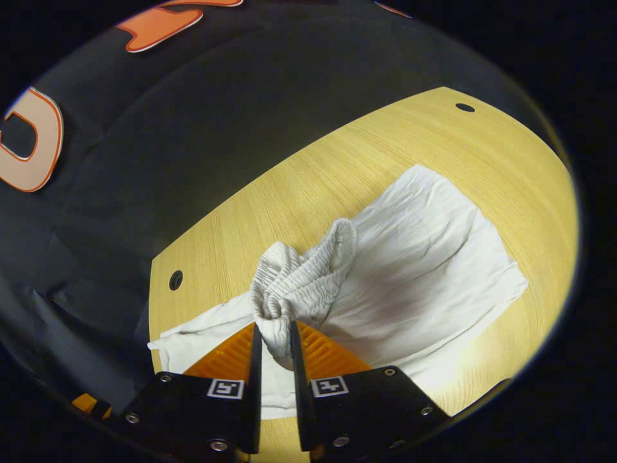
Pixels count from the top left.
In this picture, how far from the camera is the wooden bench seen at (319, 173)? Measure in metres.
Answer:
0.396 m
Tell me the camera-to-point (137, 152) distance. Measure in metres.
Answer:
0.251 m
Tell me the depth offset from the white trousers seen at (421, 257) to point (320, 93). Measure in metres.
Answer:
0.122 m
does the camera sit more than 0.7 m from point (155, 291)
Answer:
Nope
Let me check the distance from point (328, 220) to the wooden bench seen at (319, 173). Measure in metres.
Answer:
0.127 m
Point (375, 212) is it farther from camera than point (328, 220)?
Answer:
Nope
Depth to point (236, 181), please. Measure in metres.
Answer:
0.444 m
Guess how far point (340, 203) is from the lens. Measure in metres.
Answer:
0.339 m
